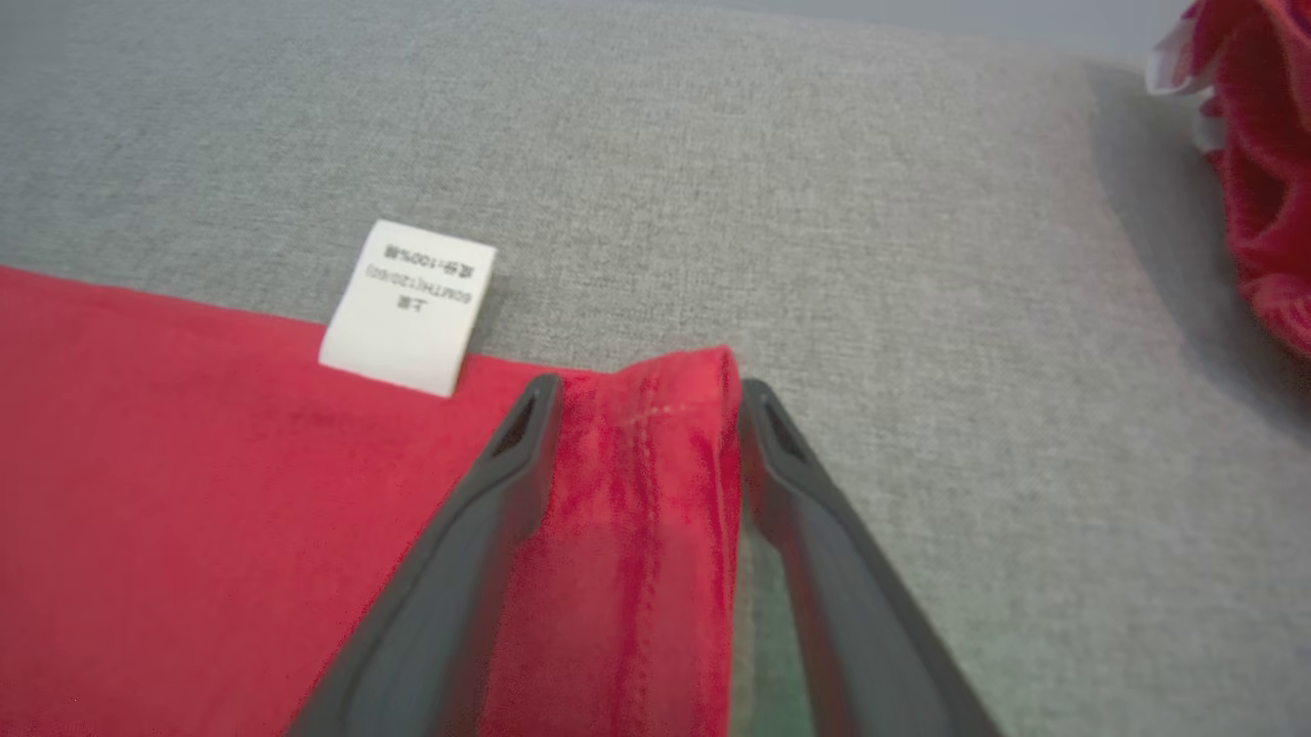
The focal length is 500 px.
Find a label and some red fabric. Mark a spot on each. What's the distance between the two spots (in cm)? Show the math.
Label: at (416, 288), depth ≈ 9.6 cm
Red fabric: at (229, 477), depth ≈ 8.8 cm
Gap across the image ≈ 4.7 cm
Depth gap = 9.6 − 8.8 = 0.8 cm
Total distance = √(gap across the image² + depth gap²) = √(4.7² + 0.8²) = 4.8 cm
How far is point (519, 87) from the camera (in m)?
0.15
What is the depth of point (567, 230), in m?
0.12
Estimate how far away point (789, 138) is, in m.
0.14
